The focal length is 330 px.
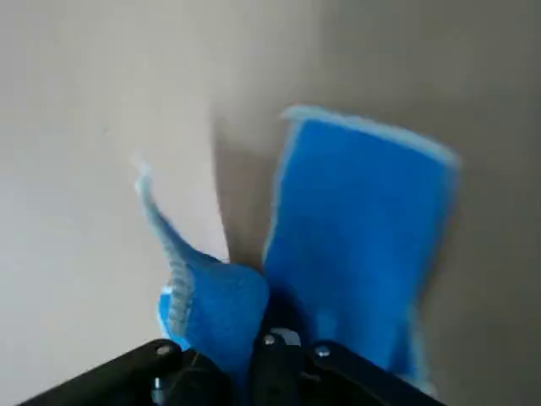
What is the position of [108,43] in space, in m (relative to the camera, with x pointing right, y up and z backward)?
(-0.086, 0.087, -0.172)

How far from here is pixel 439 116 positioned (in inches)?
5.70

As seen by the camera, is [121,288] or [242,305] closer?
[242,305]

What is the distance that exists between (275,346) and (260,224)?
0.271 ft

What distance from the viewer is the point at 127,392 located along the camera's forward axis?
0.298 feet

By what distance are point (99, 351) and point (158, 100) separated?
186 millimetres

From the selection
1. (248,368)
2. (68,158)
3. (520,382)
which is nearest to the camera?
(248,368)

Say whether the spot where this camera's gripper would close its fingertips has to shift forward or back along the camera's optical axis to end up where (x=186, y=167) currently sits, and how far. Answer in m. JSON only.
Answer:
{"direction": "forward", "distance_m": 0.025}

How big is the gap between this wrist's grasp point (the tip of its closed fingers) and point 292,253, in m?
0.04

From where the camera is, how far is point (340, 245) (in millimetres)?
158

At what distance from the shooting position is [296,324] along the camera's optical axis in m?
0.16

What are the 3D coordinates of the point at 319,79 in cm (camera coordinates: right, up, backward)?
(2.2, 6.0, -15.2)

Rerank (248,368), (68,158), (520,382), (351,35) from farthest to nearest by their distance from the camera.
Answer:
(68,158) > (520,382) > (351,35) > (248,368)

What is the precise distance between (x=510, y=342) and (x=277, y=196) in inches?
5.48

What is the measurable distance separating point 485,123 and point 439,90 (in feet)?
0.08

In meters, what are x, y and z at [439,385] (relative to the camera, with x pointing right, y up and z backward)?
(0.093, -0.099, -0.181)

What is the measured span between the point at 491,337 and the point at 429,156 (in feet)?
0.33

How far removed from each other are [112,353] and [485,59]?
282mm

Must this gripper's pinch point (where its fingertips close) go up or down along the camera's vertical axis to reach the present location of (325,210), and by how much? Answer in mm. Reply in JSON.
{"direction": "up", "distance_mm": 49}

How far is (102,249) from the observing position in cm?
21.0

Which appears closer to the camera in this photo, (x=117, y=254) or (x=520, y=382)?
(x=520, y=382)

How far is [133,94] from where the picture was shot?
176mm

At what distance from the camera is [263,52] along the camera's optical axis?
0.15 m

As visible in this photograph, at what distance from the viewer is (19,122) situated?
0.652 feet

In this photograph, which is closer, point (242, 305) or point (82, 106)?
point (242, 305)

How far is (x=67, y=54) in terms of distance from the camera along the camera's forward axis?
17.9cm

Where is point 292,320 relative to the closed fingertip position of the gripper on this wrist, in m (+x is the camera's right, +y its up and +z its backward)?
(0.018, -0.005, -0.007)
